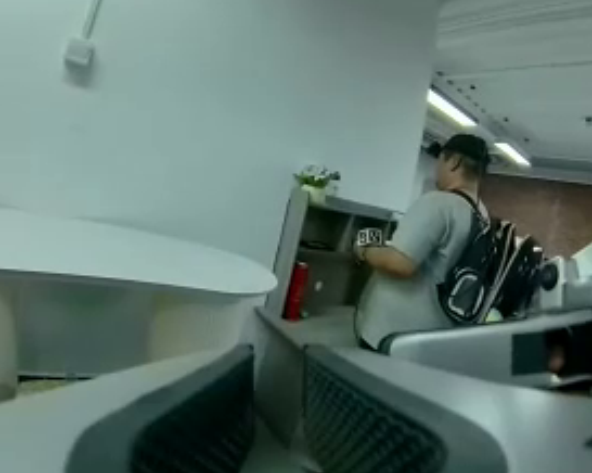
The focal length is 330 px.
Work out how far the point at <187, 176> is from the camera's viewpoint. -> Roughly 1251 mm.
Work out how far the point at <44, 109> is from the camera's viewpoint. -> Roughly 887 mm.
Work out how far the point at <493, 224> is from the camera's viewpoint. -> Roughly 1220 mm.
